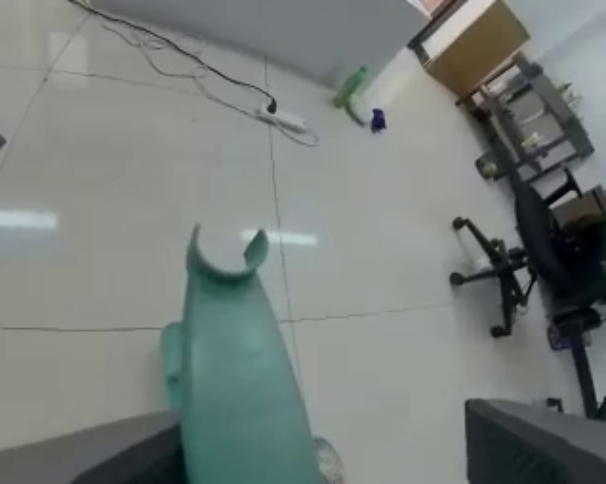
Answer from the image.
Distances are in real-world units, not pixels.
[request] The spot at (x=387, y=149) to the spot at (x=159, y=235), how far?
[reply] 184 cm
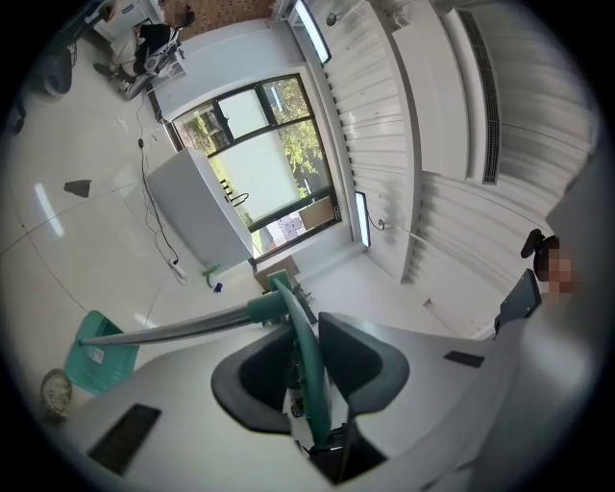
[request] The spot at (x=245, y=137) to the spot at (x=374, y=156), how far?
[reply] 374 cm
